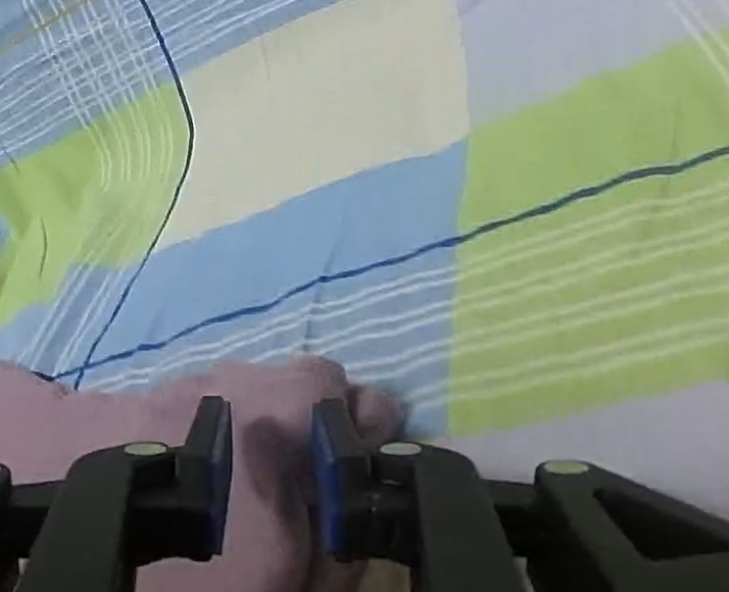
**what is the distance from camera to point (96, 133) minus the distance to point (504, 35)
(a) 12.6 cm
(b) 18.0 cm**
(a)

**Could you figure out which of point (563, 488) and point (175, 86) is farther away?
(a) point (175, 86)
(b) point (563, 488)**
(a)

**Guess how far point (524, 519) is from the lens.
(a) 4.6 cm
(b) 6.4 cm
(c) 3.2 cm
(d) 9.0 cm**
(d)

**distance camera point (142, 492)
(a) 9.3 cm
(b) 5.5 cm**
(a)

**Point (615, 132) — depth?
(a) 22.4 cm
(b) 12.9 cm**
(a)

**Between point (96, 133) and point (142, 492), what's the distance?
(a) 22.4 cm
(b) 40.5 cm**
(b)

